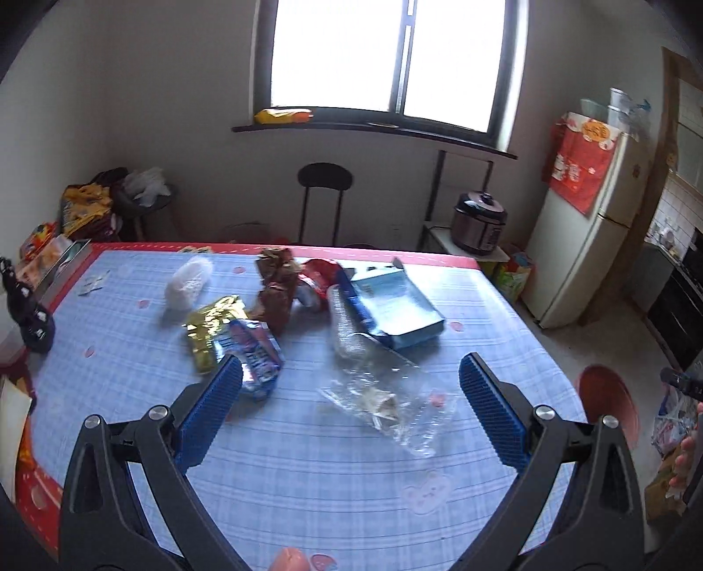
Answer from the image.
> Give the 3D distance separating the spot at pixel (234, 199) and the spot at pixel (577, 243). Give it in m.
Around 1.88 meters.
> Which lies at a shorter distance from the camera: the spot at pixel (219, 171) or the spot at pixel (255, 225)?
The closer one is the spot at pixel (219, 171).
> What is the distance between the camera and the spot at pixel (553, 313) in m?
The camera is 1.35 meters from the spot at pixel (553, 313).
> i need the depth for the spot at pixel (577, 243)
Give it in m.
Estimated at 1.12 meters.
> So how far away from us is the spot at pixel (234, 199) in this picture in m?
It's roughly 1.22 meters from the lens.
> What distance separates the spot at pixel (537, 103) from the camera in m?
Its depth is about 1.07 meters.
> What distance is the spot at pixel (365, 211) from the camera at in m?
Depth: 1.41 meters.
